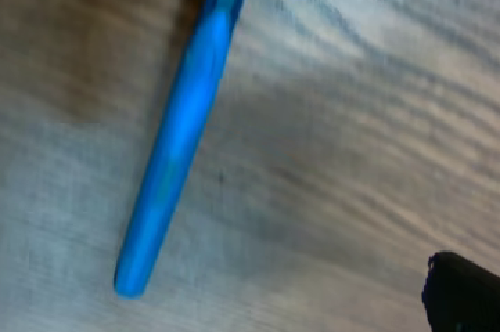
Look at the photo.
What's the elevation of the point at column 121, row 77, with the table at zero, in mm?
Its height is 0 mm.
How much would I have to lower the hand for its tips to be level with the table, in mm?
The drop is 44 mm.
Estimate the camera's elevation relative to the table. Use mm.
The camera is at 123 mm.
